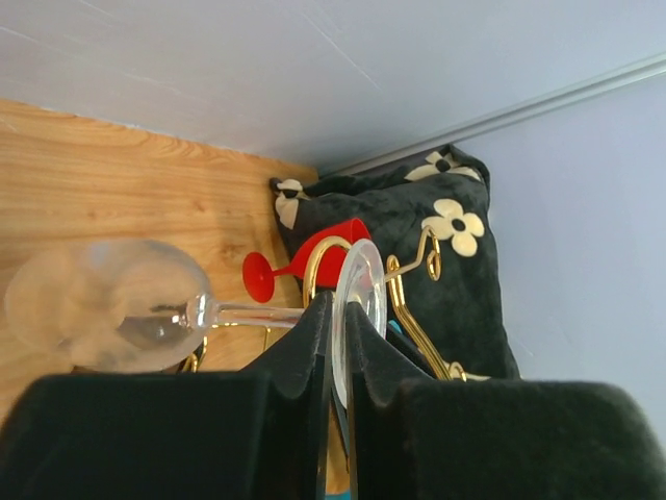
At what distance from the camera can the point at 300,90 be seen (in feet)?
1.508

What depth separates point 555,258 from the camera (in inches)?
30.66

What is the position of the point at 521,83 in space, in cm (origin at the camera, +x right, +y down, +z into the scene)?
(29.2, -27.2, 64.5)

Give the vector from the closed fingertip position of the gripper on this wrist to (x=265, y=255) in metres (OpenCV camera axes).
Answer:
(-0.111, -0.016, 0.471)

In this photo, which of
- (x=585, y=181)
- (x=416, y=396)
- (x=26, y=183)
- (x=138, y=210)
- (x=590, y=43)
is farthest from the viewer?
(x=585, y=181)

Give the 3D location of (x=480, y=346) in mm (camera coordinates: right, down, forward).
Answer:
(218, 143, 627)

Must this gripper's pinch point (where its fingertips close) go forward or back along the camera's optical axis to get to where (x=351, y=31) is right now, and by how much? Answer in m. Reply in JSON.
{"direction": "forward", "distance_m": 0.213}

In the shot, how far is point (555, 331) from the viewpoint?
2.600 ft

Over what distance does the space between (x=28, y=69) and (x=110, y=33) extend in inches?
2.86

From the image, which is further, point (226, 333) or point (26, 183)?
point (226, 333)

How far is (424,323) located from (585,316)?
0.381 m

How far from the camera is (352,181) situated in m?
0.705

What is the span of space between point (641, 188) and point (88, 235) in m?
0.846

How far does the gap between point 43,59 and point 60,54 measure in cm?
1.4

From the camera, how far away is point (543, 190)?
773 millimetres

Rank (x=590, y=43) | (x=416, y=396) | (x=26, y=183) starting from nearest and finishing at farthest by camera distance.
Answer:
(x=416, y=396) < (x=26, y=183) < (x=590, y=43)

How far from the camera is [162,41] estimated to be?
306mm

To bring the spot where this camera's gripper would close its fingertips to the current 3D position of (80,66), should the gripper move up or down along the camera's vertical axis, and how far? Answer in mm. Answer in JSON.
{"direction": "up", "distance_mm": 163}

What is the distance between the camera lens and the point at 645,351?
2.422ft

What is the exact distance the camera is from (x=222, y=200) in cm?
55.3

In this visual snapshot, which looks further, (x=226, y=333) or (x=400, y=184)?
(x=400, y=184)

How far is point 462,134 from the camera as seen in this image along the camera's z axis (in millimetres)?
801

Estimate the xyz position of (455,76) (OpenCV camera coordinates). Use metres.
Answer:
(0.155, -0.236, 0.539)

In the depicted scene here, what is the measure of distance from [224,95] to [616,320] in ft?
2.541

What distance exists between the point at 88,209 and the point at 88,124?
0.290 ft

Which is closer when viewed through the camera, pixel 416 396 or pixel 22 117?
pixel 416 396

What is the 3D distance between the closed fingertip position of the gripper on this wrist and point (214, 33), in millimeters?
270
